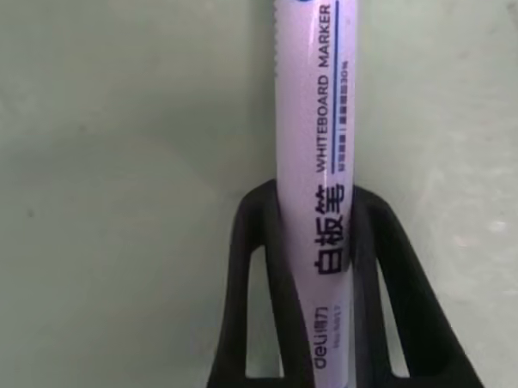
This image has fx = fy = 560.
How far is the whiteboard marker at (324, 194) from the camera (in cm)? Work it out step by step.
Actual size ~ 1.4 cm
Opposite edges: (278, 194), (352, 194)
Size in pixels = 352 - 278 = 74 px
Distance = focal length * actual size / size in pixels = 560 * 1.4 / 74 = 10.6 cm
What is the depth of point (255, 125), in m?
0.116
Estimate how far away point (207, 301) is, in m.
0.126
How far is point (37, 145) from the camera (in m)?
0.116
